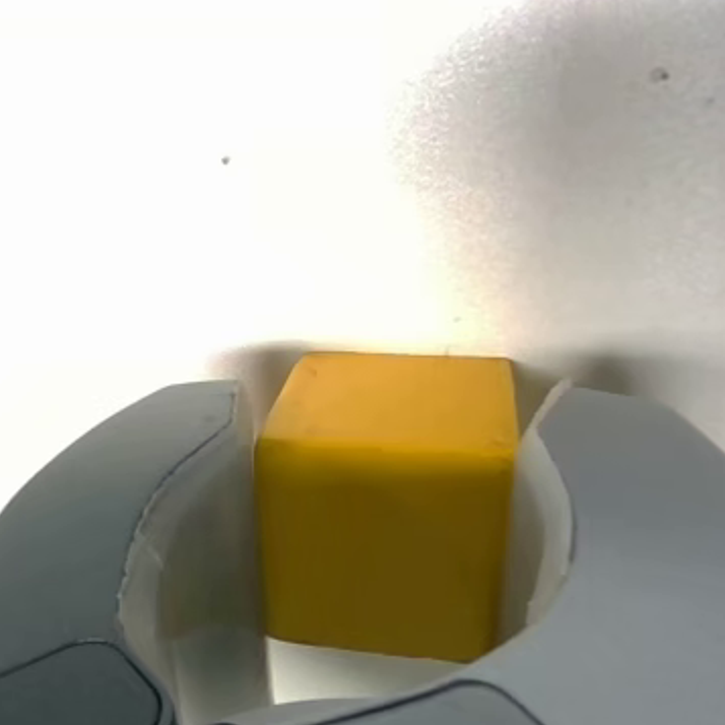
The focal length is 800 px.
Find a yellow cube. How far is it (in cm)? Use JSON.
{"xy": [386, 451], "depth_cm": 11.5}
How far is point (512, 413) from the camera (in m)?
0.12
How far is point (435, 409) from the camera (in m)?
0.12
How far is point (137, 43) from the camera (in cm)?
13.6
